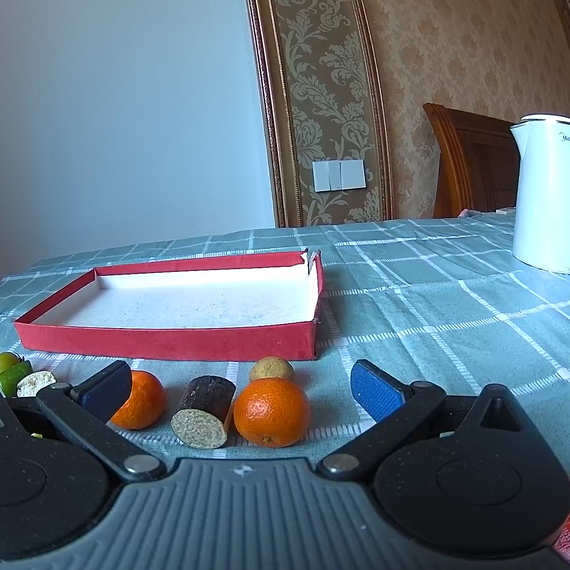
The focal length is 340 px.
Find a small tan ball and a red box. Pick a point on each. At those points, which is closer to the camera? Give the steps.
Small tan ball: at (272, 369), depth ≈ 22.1 cm
Red box: at (173, 340), depth ≈ 26.8 cm
Depths: 22.1 < 26.8
Closer: small tan ball
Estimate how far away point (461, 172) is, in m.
0.946
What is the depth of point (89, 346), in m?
0.294
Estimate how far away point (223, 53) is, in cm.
81.8
